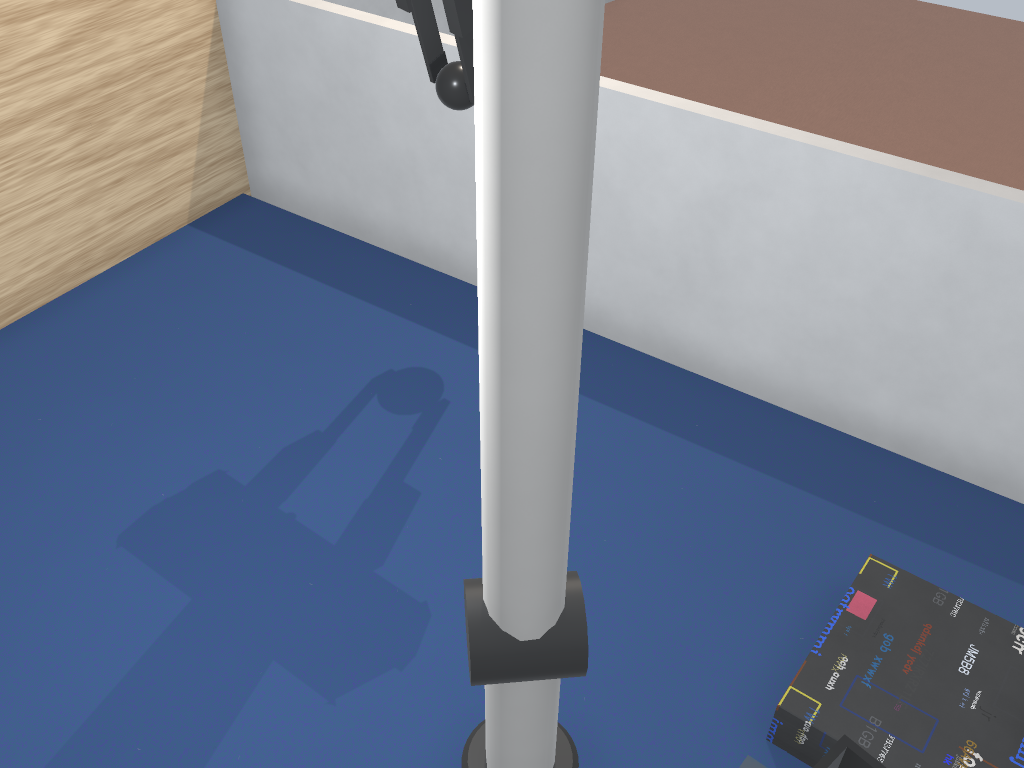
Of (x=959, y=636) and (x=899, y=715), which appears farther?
(x=959, y=636)

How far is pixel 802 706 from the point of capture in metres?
0.649

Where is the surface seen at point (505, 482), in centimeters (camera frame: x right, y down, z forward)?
(-0.3, 4.4, 44.2)

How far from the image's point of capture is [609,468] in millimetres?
876

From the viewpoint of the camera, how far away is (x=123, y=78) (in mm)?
1034

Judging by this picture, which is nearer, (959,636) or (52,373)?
(959,636)

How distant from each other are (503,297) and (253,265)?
2.618 feet

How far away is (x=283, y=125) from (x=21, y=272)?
33.3 centimetres

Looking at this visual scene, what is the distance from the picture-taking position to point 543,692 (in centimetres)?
54.8

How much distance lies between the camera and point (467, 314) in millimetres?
1049

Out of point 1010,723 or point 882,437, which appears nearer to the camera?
point 1010,723

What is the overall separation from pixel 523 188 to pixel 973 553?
24.59 inches

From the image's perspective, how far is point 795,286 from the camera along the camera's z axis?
0.884 metres

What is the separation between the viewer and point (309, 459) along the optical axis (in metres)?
0.881

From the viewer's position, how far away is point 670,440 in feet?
2.965

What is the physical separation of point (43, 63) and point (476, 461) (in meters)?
0.567

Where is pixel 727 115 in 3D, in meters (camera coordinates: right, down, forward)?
(0.183, -0.228, 0.843)
